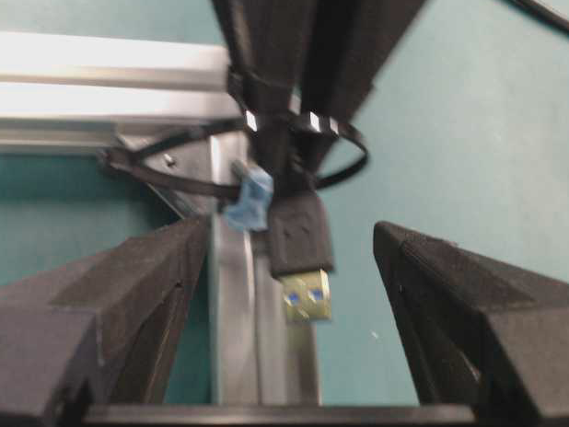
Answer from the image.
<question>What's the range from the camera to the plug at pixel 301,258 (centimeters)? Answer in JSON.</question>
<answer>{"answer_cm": 14.9}</answer>
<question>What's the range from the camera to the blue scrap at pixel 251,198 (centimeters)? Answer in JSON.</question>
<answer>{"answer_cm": 17.5}</answer>
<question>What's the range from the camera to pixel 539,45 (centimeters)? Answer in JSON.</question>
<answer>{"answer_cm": 26.8}</answer>
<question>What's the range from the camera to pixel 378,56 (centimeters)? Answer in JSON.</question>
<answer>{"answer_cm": 14.1}</answer>
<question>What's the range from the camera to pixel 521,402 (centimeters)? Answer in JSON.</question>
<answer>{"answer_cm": 8.2}</answer>
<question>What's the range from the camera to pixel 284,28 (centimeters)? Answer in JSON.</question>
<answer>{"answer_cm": 13.0}</answer>
